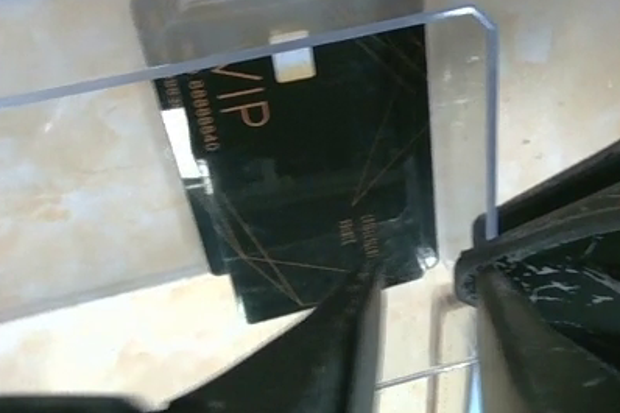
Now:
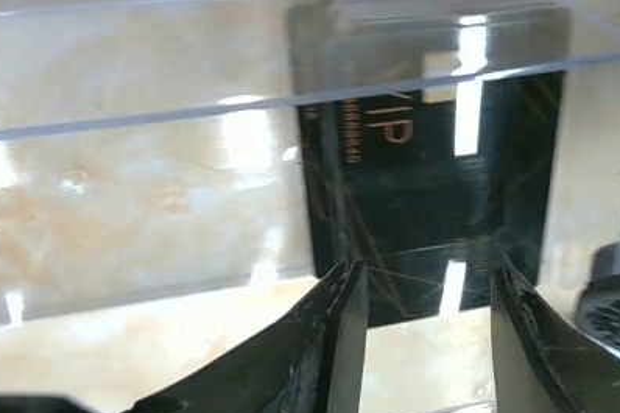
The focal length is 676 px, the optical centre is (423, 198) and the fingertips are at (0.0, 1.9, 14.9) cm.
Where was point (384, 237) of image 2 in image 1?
[262, 225]
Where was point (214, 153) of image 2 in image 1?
[82, 155]
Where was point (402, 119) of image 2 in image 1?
[257, 101]
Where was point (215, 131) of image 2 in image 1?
[80, 132]
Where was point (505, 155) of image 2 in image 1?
[375, 130]
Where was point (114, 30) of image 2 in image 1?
out of view
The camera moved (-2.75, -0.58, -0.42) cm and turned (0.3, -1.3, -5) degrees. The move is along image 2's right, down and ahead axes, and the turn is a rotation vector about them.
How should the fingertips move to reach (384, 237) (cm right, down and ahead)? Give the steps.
Match in image 1: (262, 225)
Lens distortion: small
Without the rotation = (262, 225) rotated by (-0.3, 1.3, 5) degrees = (276, 215)
Parallax in x = 276 - 384 = -108 px
Pixels from centre = 276 - 423 = -147 px
Depth = (focal length * move right - pixels from centre * move ahead) / parallax = (676 * (-2.75) - (-147) * (-0.42)) / (-108) = (-1859 - 61.74) / (-108) = -1920.74 / (-108) = 17.8 cm
Right of the camera = (x - centre x) * depth / focal length = (384 - 423) * 17.8 / 676 = -1.0 cm
Down from the camera = (y - centre y) * depth / focal length = (237 - 198) * 17.8 / 676 = 1.0 cm
From the fingertips = (right, down, depth) - fingertips = (-1.0, 1.0, 17.8) - (0.0, 1.9, 14.9) = (-1.0, -0.9, 2.9) cm
Between the fingers? no
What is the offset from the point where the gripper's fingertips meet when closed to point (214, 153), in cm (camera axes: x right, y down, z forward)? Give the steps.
Match in image 1: (82, 155)
Lens distortion: small
Without the rotation = (82, 155) rotated by (-0.3, 1.3, 5) degrees = (106, 130)
Parallax in x = 106 - 214 = -108 px
Pixels from centre = 106 - 423 = -317 px
Depth = (focal length * move right - pixels from centre * move ahead) / parallax = (676 * (-2.75) - (-317) * (-0.42)) / (-108) = (-1859 - 133.14) / (-108) = -1992.14 / (-108) = 18.4 cm
Right of the camera = (x - centre x) * depth / focal length = (214 - 423) * 18.4 / 676 = -5.7 cm
Down from the camera = (y - centre y) * depth / focal length = (153 - 198) * 18.4 / 676 = -1.2 cm
From the fingertips = (right, down, depth) - fingertips = (-5.7, -1.2, 18.4) - (0.0, 1.9, 14.9) = (-5.7, -3.1, 3.5) cm
Between the fingers? no
